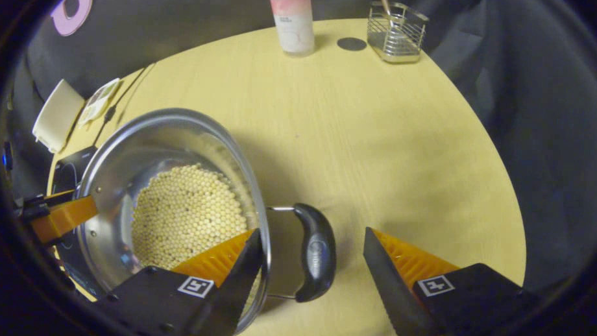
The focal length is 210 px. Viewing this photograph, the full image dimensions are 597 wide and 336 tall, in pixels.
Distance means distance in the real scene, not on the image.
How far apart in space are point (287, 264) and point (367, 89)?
267mm

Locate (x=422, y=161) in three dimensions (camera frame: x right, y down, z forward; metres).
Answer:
(0.140, -0.006, 0.208)

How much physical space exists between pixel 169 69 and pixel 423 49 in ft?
2.334

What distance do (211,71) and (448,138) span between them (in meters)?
0.411

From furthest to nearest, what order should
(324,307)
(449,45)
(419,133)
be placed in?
(449,45) → (419,133) → (324,307)

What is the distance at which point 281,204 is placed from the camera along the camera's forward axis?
0.210 m

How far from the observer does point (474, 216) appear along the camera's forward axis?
0.168 meters

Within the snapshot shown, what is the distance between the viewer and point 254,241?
0.132 m

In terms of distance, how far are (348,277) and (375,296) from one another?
0.037m

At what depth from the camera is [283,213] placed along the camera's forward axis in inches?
8.12

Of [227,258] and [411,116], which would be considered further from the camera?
[411,116]

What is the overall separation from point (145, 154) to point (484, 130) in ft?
1.548

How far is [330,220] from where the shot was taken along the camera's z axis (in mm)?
196

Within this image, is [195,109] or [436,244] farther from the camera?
[195,109]

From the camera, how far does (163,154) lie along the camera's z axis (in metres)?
0.231

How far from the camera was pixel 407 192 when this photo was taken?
0.642 ft

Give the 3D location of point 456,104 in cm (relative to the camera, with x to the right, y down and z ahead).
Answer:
(23.6, -10.3, 23.3)

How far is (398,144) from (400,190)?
0.063 m

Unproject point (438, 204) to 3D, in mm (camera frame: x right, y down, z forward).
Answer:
(147, 48, 184)

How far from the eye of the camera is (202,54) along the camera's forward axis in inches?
14.58

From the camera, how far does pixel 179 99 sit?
306 mm

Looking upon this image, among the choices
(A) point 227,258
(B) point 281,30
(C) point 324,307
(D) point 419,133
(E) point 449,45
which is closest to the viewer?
(A) point 227,258

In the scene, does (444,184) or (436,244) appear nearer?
(436,244)
